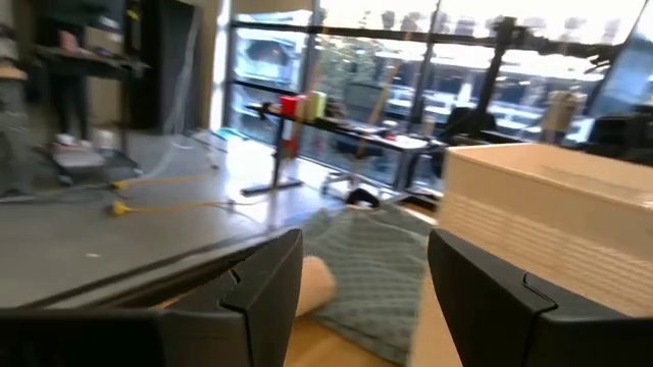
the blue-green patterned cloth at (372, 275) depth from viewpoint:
40 centimetres.
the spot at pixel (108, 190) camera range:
277 centimetres.
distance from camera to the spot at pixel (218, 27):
480 centimetres.
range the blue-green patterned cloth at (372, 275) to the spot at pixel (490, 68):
99 centimetres.
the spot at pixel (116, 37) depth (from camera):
282 centimetres.
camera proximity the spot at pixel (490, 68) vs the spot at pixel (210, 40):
The spot at pixel (490, 68).
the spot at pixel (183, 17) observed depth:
444 centimetres.
